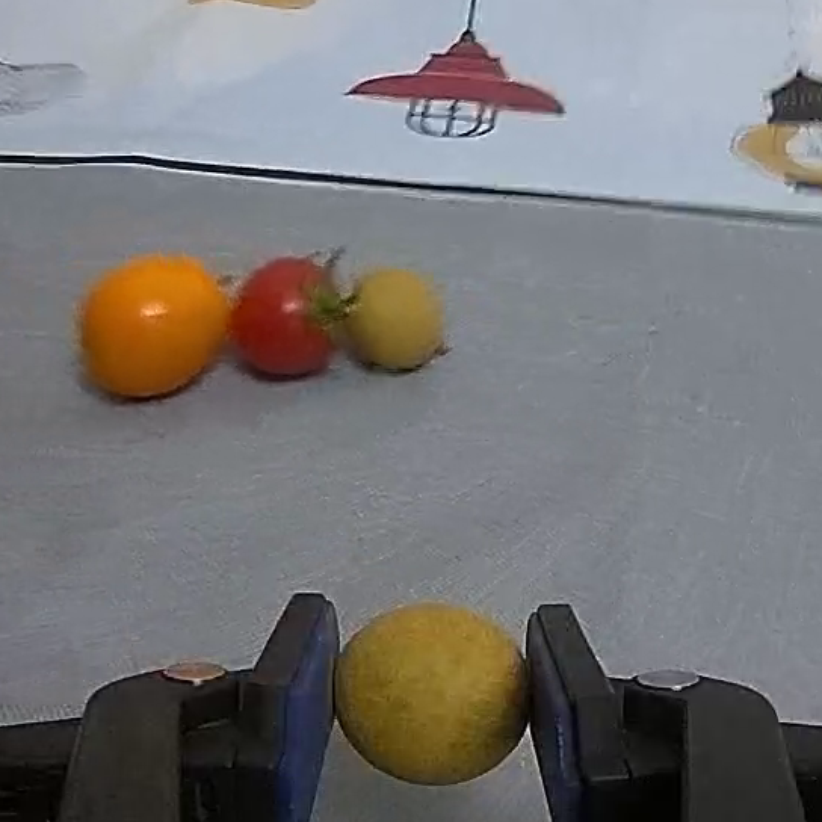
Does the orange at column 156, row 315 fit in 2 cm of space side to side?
no
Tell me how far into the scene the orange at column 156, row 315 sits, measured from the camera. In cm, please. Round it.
The depth of the orange at column 156, row 315 is 28 cm.
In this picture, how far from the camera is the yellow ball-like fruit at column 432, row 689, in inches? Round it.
Relative to the camera, the yellow ball-like fruit at column 432, row 689 sits at a depth of 5 in.
